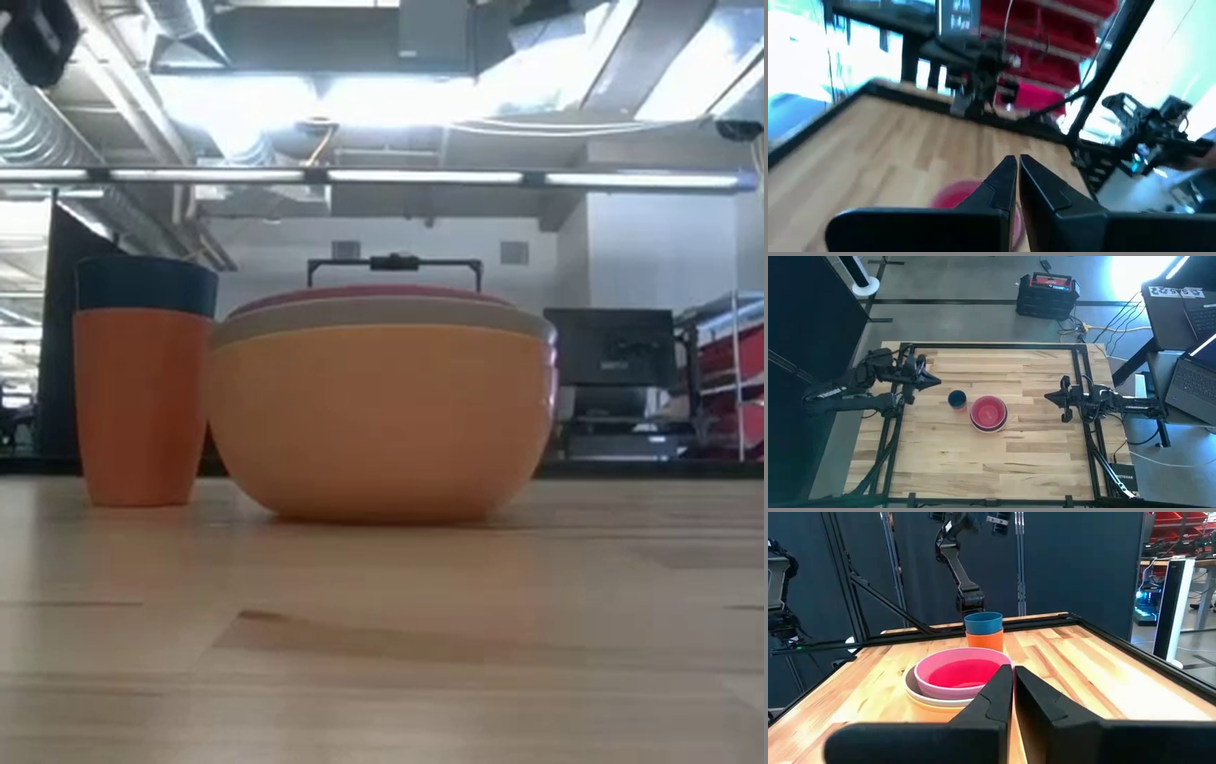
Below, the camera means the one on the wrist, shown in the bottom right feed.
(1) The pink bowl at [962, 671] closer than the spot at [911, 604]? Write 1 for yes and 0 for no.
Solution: 1
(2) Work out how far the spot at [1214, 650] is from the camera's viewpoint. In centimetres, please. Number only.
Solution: 228.8
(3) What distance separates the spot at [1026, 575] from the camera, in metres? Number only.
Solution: 1.260
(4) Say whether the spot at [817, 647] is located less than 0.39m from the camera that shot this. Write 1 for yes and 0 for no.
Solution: 0
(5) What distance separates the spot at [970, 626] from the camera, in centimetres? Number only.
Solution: 45.0
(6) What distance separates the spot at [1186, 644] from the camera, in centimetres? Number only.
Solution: 248.8
